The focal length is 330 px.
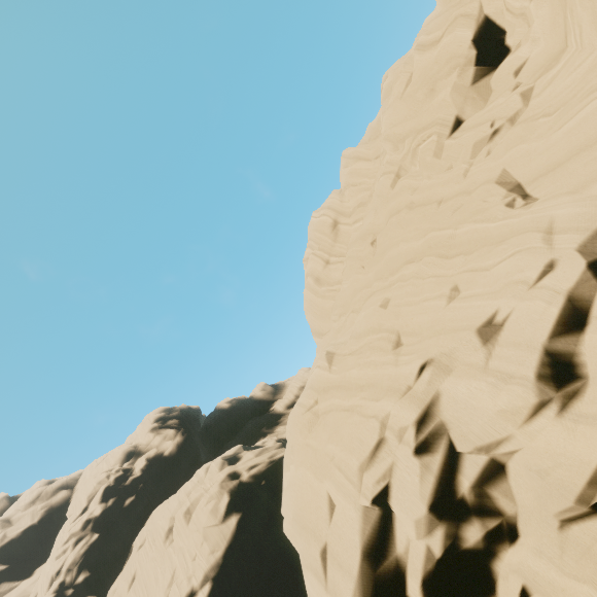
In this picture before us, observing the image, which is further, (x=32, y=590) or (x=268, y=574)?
(x=32, y=590)

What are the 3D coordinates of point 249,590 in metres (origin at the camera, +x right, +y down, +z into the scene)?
(-5.93, 35.70, 40.85)

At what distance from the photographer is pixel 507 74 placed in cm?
1401

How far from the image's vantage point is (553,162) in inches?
443

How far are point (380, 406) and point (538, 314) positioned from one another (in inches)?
192

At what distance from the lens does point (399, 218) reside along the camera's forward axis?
54.6 feet

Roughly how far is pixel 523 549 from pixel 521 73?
1714 centimetres

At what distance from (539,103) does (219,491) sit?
54.8 meters

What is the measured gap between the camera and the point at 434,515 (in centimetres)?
869

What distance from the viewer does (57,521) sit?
67643 mm

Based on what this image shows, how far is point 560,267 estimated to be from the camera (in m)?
8.67

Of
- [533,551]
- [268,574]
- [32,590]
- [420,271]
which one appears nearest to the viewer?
[533,551]

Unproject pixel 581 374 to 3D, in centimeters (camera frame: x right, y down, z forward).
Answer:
(672, 179, 782)

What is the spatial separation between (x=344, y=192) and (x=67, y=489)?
284 feet

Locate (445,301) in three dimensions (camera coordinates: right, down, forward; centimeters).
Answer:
(490, 8, 1095)

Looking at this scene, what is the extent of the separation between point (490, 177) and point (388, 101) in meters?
9.14

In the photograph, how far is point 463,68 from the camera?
1477cm

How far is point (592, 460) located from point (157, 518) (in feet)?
206

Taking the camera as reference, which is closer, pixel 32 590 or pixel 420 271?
pixel 420 271

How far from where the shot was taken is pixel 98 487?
6265 centimetres

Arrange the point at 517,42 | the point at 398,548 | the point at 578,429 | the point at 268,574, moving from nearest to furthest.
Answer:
1. the point at 578,429
2. the point at 398,548
3. the point at 517,42
4. the point at 268,574

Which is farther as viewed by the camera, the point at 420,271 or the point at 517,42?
the point at 517,42

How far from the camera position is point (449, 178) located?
15.2m
